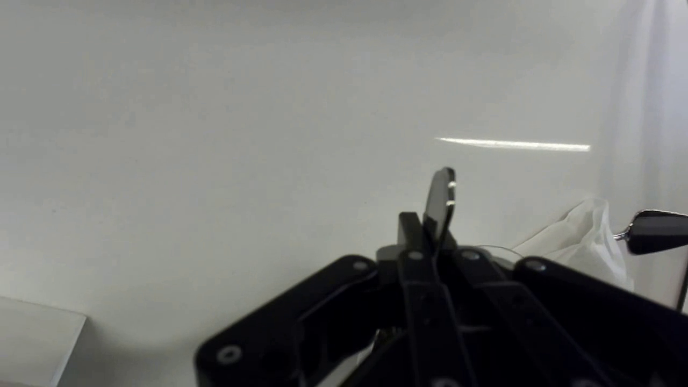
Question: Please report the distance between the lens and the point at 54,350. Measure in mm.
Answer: 186 mm

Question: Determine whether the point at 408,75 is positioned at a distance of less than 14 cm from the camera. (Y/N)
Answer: N

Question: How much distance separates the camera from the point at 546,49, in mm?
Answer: 296 mm

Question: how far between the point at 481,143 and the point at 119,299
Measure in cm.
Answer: 26 cm

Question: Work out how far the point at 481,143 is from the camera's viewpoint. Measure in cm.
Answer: 30 cm

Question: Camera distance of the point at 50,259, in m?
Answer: 0.21 m

